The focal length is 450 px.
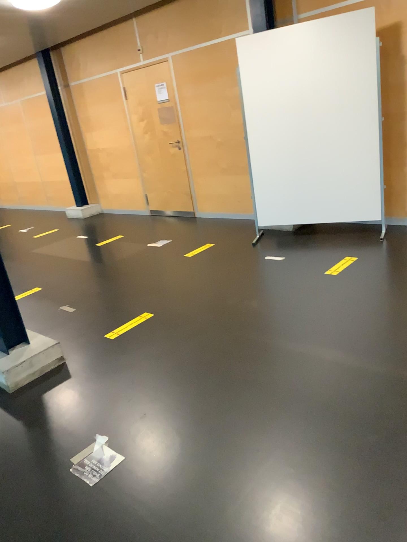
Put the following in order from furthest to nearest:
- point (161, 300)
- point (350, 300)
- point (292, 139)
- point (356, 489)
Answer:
point (292, 139), point (161, 300), point (350, 300), point (356, 489)

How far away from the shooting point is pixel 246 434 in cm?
201

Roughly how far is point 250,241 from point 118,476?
3238 millimetres

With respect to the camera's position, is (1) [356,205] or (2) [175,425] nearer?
(2) [175,425]

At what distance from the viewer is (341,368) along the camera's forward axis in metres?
2.36

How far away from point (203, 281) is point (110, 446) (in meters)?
1.98

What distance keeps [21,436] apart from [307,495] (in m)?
1.44

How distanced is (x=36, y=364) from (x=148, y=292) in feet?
4.21

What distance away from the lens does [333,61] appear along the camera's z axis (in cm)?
391

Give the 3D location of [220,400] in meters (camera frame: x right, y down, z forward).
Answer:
(0.09, 0.68, 2.28)

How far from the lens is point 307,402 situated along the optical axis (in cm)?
214

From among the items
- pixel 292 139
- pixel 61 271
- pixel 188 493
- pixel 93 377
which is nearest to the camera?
pixel 188 493

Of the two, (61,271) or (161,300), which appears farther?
(61,271)

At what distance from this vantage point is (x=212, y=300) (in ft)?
11.4

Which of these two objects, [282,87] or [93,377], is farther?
[282,87]

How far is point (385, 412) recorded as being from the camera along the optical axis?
198cm

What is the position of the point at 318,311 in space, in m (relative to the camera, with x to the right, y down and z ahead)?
(0.78, 0.31, 3.02)

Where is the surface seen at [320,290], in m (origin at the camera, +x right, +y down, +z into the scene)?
(0.87, 0.19, 3.33)

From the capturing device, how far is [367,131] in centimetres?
402

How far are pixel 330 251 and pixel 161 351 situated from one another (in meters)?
2.00

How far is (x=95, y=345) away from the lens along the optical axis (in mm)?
3090

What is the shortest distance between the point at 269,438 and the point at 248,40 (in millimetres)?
3531

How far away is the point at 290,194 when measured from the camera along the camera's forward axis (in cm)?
452
